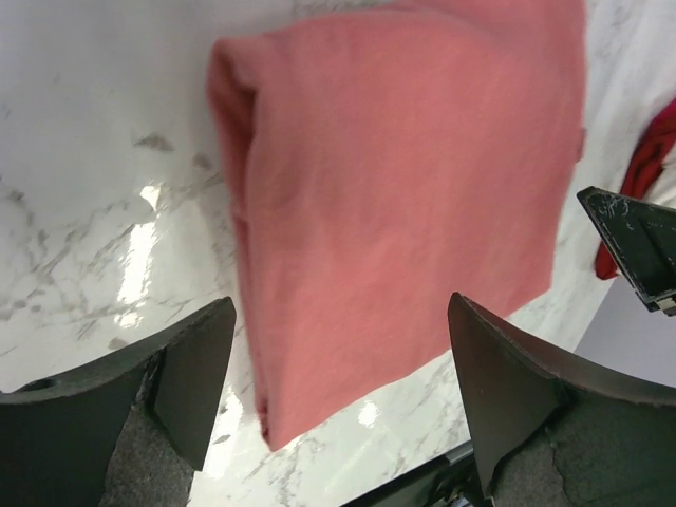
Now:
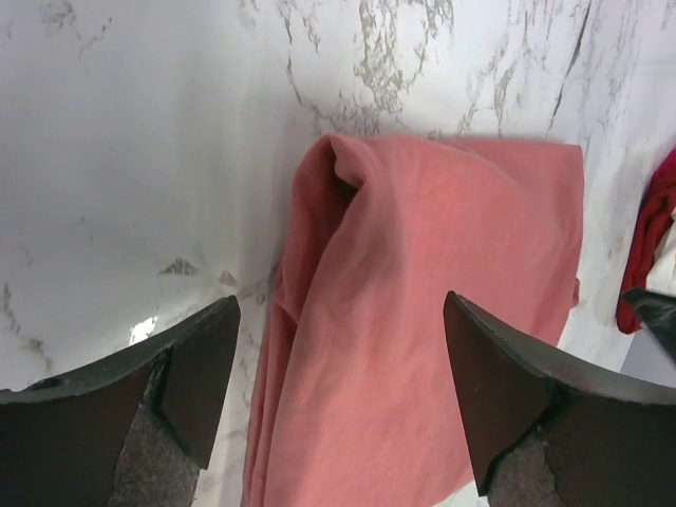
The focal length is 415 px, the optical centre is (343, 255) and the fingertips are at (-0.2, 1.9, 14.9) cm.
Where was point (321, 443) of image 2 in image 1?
[301, 325]
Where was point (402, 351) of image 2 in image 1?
[369, 236]
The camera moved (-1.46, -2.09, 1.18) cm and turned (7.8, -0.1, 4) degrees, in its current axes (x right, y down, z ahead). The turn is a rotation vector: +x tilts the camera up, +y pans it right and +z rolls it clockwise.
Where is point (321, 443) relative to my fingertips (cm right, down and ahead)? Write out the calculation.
In image 1: (301, 325)
Lens distortion: small
With the camera's turn undone = (301, 325) rotated by (-7.8, 0.1, -4) degrees = (308, 388)
Disparity in y = 388 - 443 = -55 px
Pixels from centre = 388 - 255 = 133 px
Depth = (focal length × move down - pixels from centre × move ahead) / disparity = (415 × (-2.09) - 133 × 1.18) / (-55) = (-867.35 - 156.94) / (-55) = -1024.29 / (-55) = 18.6 cm
Right of the camera = (x - centre x) × depth / focal length = (321 - 343) × 18.6 / 415 = -1.0 cm
Down from the camera = (y - centre y) × depth / focal length = (443 - 255) × 18.6 / 415 = 8.4 cm
From the fingertips = (right, down, depth) - fingertips = (-1.0, 8.4, 18.6) - (-0.2, 1.9, 14.9) = (-0.8, 6.5, 3.7) cm
If I closed now, would that point be between the fingertips? no
